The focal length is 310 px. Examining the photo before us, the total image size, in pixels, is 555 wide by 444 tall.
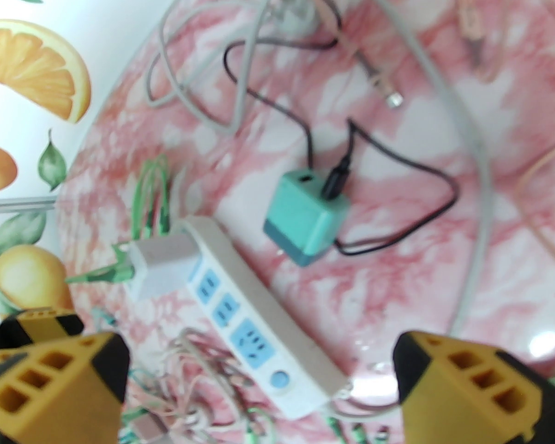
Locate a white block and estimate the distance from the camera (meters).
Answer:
(162,261), 0.208 meters

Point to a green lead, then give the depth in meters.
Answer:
[100, 274], 0.192 meters

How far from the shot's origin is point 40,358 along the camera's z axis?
6.0 cm

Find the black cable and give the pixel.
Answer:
(336, 181)

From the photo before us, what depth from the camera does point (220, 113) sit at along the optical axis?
0.813 feet

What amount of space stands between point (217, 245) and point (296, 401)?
0.14 m

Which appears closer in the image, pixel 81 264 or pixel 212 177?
pixel 212 177

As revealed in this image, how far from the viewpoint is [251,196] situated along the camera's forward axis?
0.774 ft

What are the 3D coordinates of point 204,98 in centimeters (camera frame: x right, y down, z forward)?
(-6.6, -11.2, 25.9)

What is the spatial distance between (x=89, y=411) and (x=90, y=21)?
420 mm

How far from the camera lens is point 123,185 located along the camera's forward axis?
14.60 inches

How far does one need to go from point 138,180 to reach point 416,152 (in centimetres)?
29.5

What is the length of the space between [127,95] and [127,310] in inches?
12.22

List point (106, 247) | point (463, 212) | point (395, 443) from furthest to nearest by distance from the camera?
point (106, 247) → point (395, 443) → point (463, 212)

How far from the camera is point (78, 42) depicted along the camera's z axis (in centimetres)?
29.3

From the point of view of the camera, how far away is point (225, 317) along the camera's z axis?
8.86 inches

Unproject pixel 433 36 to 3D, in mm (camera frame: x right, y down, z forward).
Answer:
(95, -108, 138)

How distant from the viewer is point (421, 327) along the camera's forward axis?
0.543ft

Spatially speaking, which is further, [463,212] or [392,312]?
[392,312]

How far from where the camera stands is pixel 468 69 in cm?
13.0
